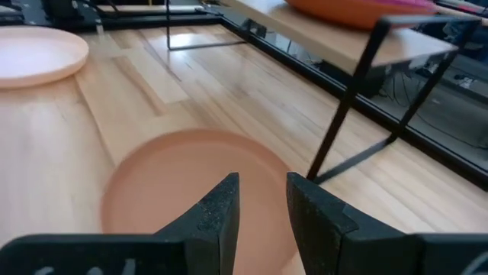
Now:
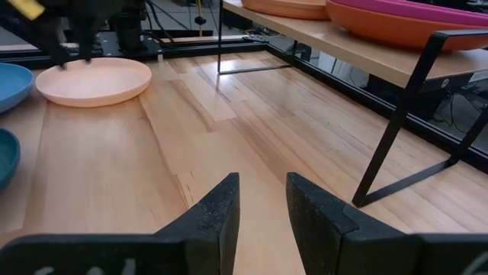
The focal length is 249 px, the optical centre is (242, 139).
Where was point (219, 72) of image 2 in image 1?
[170, 48]
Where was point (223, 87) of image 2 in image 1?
[174, 65]
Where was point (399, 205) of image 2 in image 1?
[346, 184]
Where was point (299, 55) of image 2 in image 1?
[254, 30]
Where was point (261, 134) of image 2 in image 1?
[215, 116]
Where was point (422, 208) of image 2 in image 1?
[366, 185]
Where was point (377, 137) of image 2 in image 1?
[328, 117]
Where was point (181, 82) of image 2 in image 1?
[126, 59]
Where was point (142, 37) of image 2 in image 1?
[74, 3]
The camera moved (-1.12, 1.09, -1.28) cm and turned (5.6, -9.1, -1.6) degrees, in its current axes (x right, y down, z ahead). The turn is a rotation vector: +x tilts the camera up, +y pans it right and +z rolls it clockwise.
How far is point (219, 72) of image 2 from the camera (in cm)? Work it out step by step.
In image 1: (170, 48)
Lens distortion: small
With the camera's turn undone = (170, 48) rotated by (-5.6, 9.1, 1.6) degrees = (215, 76)
Shift in x = 215 − 219 = -4 px, too small to triangulate
Depth ≈ 56.4 cm
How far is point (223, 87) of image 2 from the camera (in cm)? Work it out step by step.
In image 1: (174, 65)
Lens distortion: small
With the camera's turn undone = (174, 65) rotated by (-5.6, 9.1, 1.6) degrees = (218, 91)
Shift in x = 218 − 223 = -5 px, too small to triangulate
Depth ≈ 50.7 cm
